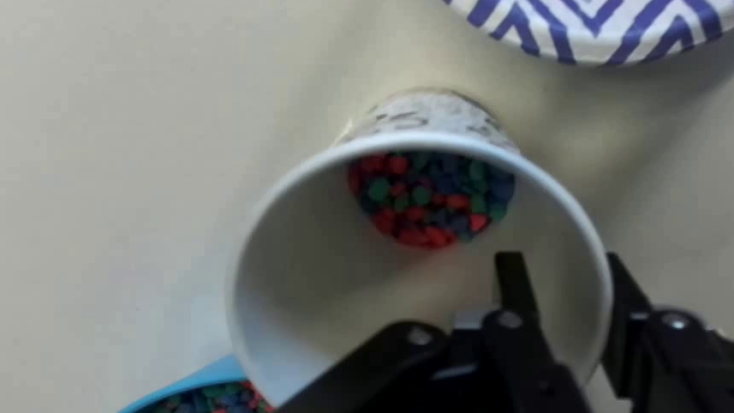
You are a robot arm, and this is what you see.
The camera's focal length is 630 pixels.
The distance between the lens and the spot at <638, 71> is 0.228 m.
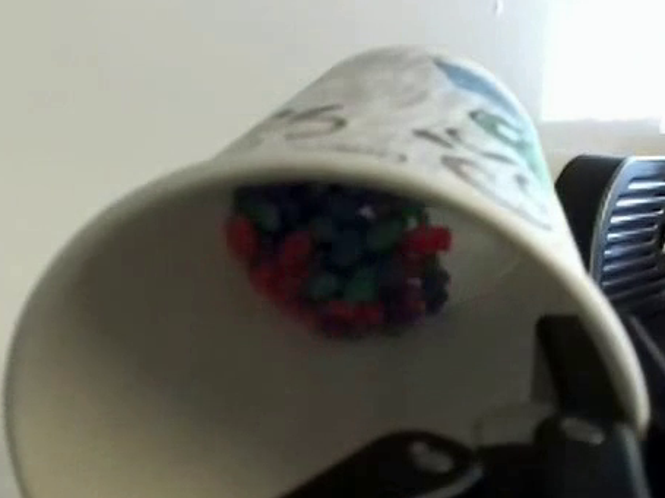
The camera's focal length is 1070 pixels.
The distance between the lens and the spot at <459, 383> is 0.210 m.
